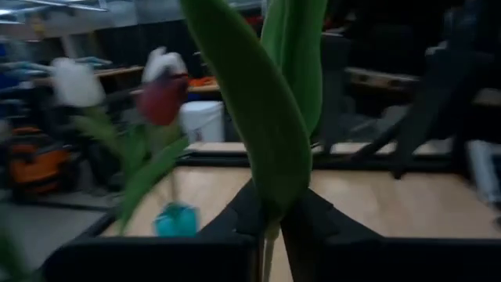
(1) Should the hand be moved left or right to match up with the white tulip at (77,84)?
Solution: left
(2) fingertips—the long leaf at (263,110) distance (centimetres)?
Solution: 4.3 centimetres
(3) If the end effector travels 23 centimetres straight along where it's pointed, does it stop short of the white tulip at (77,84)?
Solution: no
